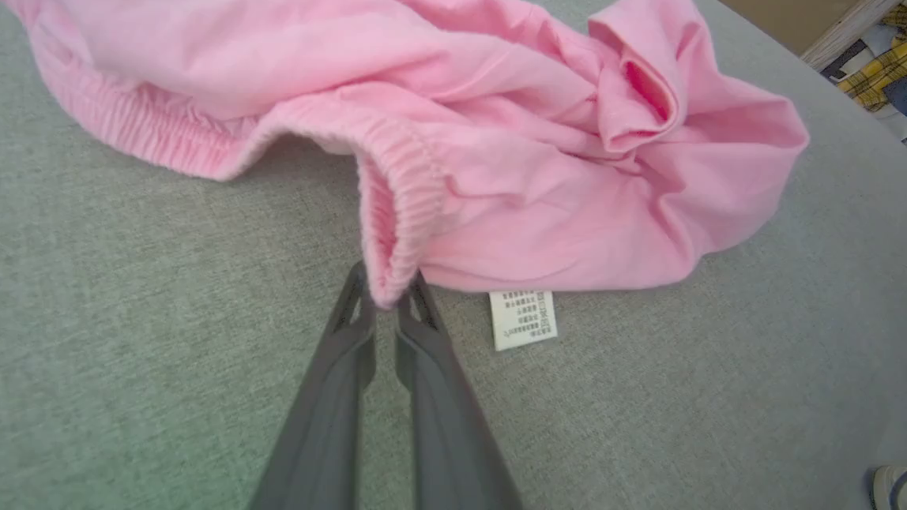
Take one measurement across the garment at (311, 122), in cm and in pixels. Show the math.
Actual size ≈ 26.9 cm
Opposite edges: (53, 95), (790, 172)
Size in the image = √((790 − 53)² + (172 − 95)²) = 741 px
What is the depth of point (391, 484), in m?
0.108
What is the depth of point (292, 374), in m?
0.113
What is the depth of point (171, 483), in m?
0.095
